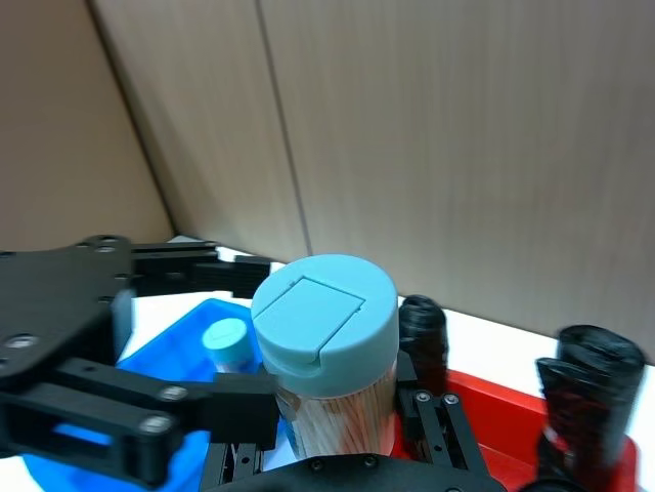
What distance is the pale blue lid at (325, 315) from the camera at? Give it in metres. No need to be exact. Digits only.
0.11
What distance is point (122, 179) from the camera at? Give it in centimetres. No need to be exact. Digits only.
79
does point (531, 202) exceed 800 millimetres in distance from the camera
no
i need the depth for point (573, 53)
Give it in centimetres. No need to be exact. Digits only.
33
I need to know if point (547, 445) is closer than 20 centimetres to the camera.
no
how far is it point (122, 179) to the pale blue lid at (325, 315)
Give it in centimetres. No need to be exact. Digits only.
80
